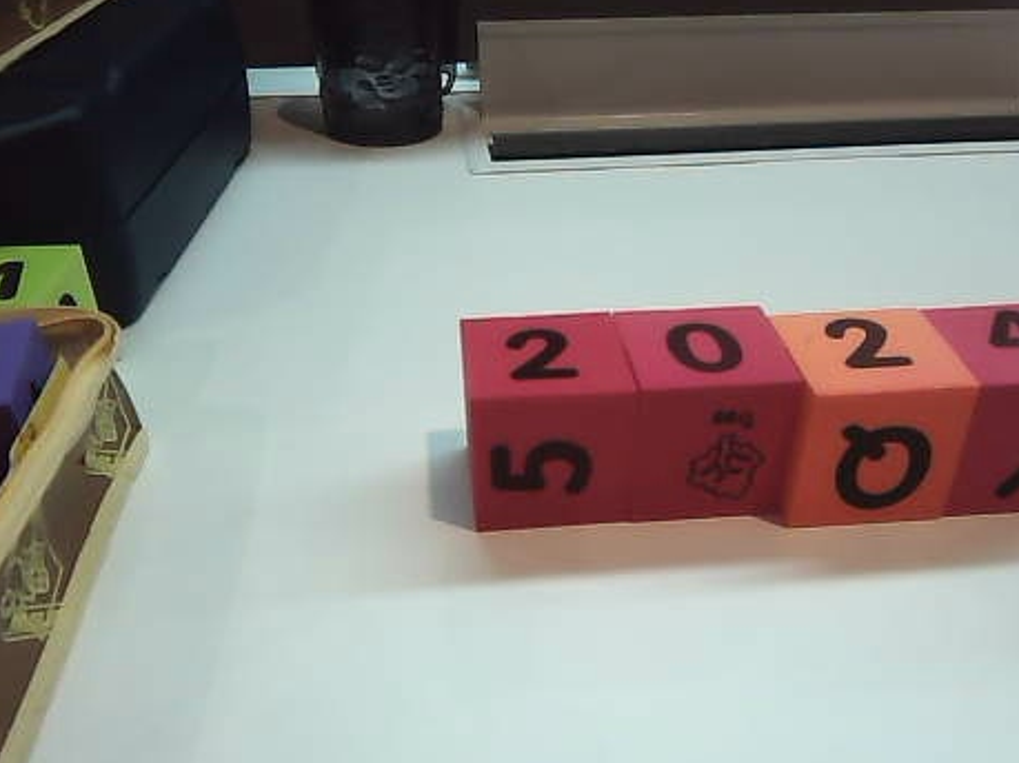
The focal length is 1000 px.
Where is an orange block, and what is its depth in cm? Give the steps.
Pixel: (889, 404)
Endpoints: (874, 312), (883, 520)
Span in the image = √((883 - 874)² + (520 - 312)²) = 208 px
Physical span ≈ 6.8 cm
Depth = focal length × physical span / span in the image = 1000 × 6.8 / 208 = 32.7 cm
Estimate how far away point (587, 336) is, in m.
0.322
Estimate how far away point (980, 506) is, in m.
0.330
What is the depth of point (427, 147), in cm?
61.5
